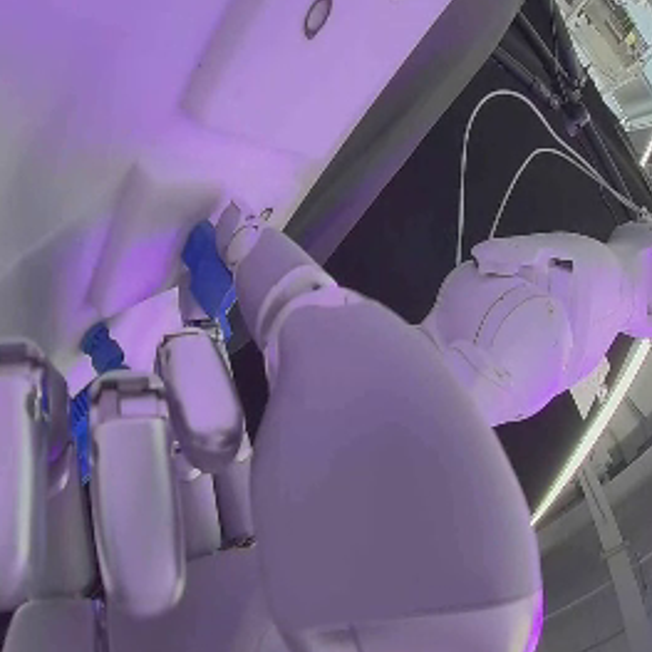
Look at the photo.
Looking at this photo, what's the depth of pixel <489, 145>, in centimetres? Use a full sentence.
Pixel <489, 145> lies at roughly 62.7 centimetres from the camera.
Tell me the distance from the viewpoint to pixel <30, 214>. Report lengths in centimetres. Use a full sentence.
The range from the camera to pixel <30, 214> is 6.0 centimetres.
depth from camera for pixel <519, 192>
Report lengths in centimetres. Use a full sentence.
Along the camera's viewing axis, pixel <519, 192> is 63.3 centimetres out.
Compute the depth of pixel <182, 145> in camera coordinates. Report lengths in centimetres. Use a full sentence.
The range from the camera to pixel <182, 145> is 9.6 centimetres.
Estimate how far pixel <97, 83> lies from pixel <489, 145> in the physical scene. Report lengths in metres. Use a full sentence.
The real-world distance between pixel <489, 145> and pixel <97, 83> is approximately 0.739 metres.
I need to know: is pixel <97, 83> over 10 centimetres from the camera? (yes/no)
no
